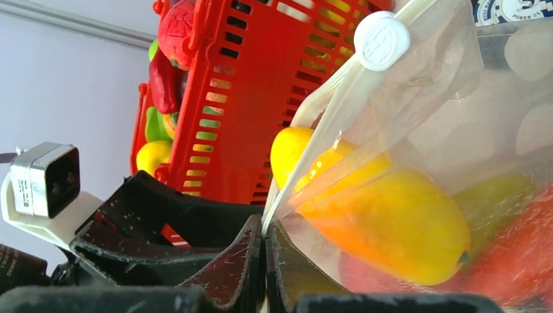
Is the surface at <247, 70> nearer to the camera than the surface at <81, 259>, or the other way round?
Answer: the surface at <81, 259>
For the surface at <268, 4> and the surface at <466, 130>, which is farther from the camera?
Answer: the surface at <268, 4>
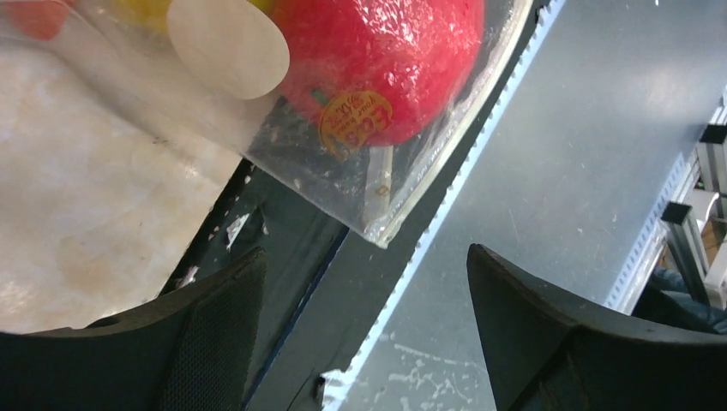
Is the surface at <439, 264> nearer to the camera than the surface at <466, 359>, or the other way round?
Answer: the surface at <439, 264>
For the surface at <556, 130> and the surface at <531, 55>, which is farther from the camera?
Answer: the surface at <556, 130>
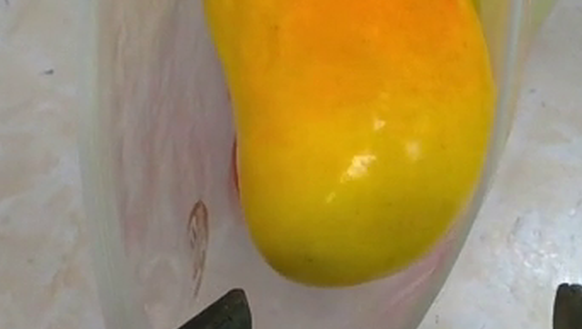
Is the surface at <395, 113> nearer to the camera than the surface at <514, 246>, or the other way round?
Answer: the surface at <395, 113>
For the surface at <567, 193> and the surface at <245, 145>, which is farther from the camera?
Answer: the surface at <567, 193>
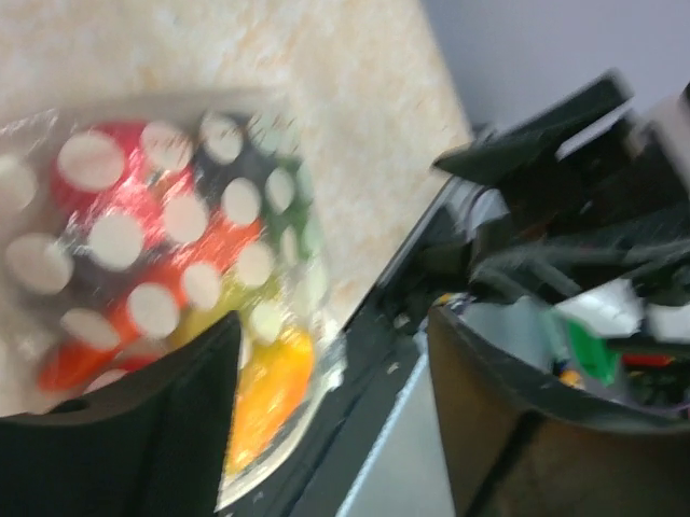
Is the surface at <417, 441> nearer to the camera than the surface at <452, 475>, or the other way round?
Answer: the surface at <452, 475>
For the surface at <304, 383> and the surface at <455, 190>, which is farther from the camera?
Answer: the surface at <455, 190>
